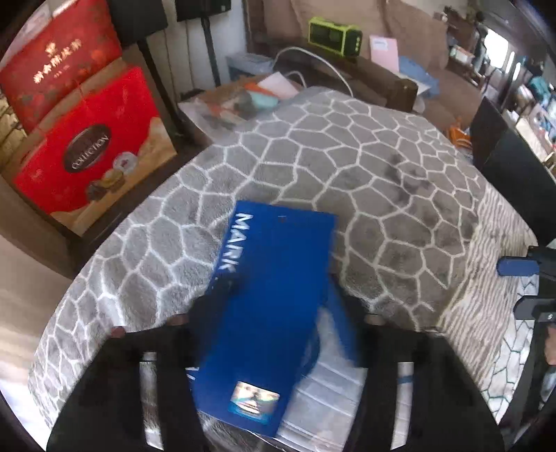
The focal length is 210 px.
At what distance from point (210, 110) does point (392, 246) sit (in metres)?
0.515

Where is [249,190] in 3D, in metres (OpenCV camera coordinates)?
(-0.020, -0.025, 0.159)

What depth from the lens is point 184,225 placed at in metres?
0.145

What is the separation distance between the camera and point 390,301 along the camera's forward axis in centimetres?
11.5

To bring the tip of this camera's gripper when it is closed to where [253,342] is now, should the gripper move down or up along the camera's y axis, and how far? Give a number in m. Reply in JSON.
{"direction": "down", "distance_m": 0.028}

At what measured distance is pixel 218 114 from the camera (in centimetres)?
47.2

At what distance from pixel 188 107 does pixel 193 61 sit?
39.1cm

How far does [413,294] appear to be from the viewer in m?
0.115

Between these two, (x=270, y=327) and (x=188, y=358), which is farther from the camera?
(x=270, y=327)

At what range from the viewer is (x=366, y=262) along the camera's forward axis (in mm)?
129

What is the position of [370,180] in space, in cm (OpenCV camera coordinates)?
(7.7, -3.6, 16.2)

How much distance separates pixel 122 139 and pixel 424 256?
0.489 metres

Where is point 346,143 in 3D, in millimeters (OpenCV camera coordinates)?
(66, -76, 185)

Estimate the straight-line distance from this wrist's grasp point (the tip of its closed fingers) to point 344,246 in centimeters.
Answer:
4.9

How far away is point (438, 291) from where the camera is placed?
11.4cm

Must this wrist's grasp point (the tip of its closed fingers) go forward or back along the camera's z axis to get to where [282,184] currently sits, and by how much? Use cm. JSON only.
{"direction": "forward", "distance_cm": 3.0}

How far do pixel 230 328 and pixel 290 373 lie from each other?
41mm

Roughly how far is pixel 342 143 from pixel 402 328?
161mm

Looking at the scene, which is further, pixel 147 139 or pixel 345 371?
pixel 147 139

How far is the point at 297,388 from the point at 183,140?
21.28 inches

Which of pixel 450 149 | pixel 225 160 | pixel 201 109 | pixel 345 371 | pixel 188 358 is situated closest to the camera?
pixel 188 358

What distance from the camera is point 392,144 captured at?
186 millimetres

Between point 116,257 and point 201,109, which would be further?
point 201,109

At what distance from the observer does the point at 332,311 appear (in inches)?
4.03

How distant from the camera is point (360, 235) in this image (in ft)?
0.454

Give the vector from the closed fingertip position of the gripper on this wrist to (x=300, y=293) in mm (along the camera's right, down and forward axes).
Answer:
(13, 3, -19)

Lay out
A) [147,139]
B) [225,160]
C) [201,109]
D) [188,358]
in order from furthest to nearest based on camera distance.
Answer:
[201,109]
[147,139]
[225,160]
[188,358]
